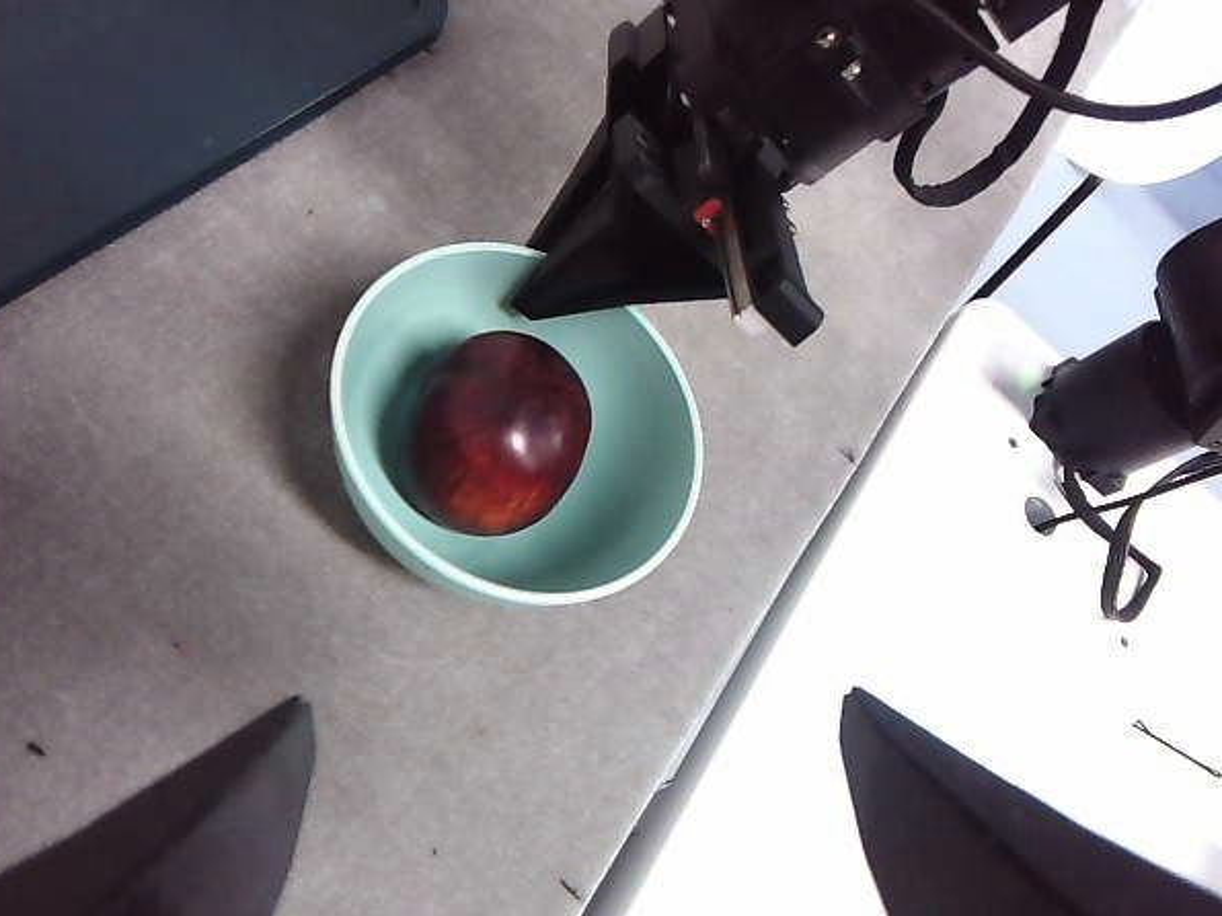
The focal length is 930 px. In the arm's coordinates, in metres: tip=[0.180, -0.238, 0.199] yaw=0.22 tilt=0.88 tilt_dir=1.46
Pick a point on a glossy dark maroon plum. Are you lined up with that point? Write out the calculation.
Glossy dark maroon plum: pixel (504, 422)
Spot straight below the gripper: (360, 851)
Error right in the image ≈ 0.021 m
Error up in the image ≈ 0.117 m
Image right, in the arm's axes = (cos(yaw), sin(yaw)) = (cos(0.22), sin(0.22)) = (0.976, 0.218)
Image up, in the arm's axes = (-sin(yaw), cos(yaw)) = (-0.218, 0.976)
Move = error right · image right + error up · image up = 0.021 · (0.976, 0.218) + 0.117 · (-0.218, 0.976) = (-0.005, 0.119) m
Goal = tip + move = (0.180, -0.238) + (-0.005, 0.119) = (0.175, -0.119) m
Distance to move = √((-0.005)² + 0.119²) = 0.119 m
Lined up (within 0.02 m)? 0.119 ≥ 0.02, so no
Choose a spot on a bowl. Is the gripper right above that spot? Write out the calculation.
Bowl: pixel (621, 514)
Spot straight below the gripper: (360, 851)
Error right in the image ≈ 0.069 m
Error up in the image ≈ 0.104 m
Image right, in the arm's axes = (cos(yaw), sin(yaw)) = (cos(0.22), sin(0.22)) = (0.976, 0.218)
Image up, in the arm's axes = (-sin(yaw), cos(yaw)) = (-0.218, 0.976)
Move = error right · image right + error up · image up = 0.069 · (0.976, 0.218) + 0.104 · (-0.218, 0.976) = (0.045, 0.117) m
Goal = tip + move = (0.180, -0.238) + (0.045, 0.117) = (0.225, -0.121) m
Distance to move = √(0.045² + 0.117²) = 0.125 m
Lined up (within 0.02 m)? 0.125 ≥ 0.02, so no
